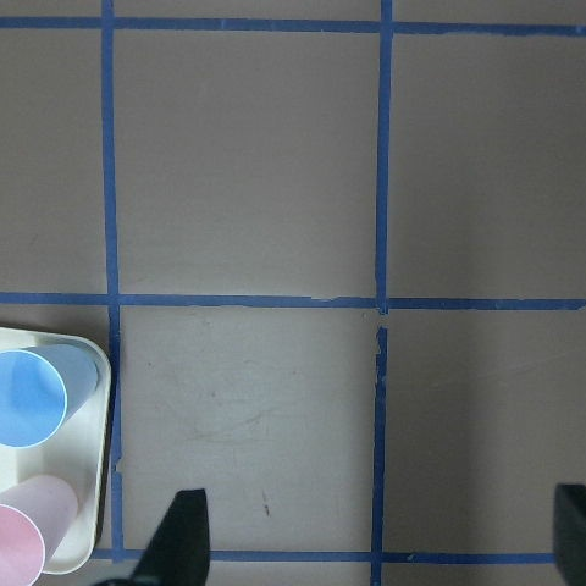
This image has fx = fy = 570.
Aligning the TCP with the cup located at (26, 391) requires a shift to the left.
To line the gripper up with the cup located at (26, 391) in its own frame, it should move 27.7 centimeters to the left and 6.0 centimeters down.
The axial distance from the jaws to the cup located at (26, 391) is 31.4 centimeters.
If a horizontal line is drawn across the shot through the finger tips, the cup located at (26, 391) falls above it.
